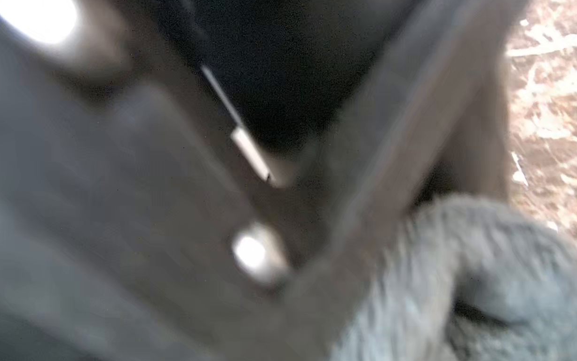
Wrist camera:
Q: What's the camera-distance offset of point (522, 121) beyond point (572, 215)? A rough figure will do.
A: Approximately 4 cm
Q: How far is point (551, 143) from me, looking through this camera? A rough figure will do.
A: Approximately 17 cm
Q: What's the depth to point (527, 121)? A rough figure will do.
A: Approximately 18 cm
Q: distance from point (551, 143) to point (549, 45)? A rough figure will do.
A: Approximately 8 cm
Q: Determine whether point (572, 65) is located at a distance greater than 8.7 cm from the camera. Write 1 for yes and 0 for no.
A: 1
